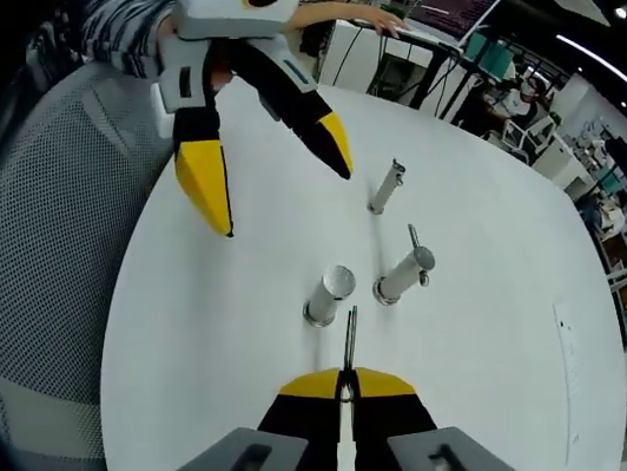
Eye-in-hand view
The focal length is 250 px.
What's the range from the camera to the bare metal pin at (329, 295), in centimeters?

13.7 cm.

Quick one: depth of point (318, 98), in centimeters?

Looks like 16.2 cm.

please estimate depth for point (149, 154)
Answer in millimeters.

It's roughly 243 mm from the lens.

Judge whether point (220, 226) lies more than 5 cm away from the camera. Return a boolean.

True

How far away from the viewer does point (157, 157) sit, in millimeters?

It's roughly 255 mm from the lens.

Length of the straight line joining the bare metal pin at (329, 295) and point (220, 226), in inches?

It's about 2.8 in.

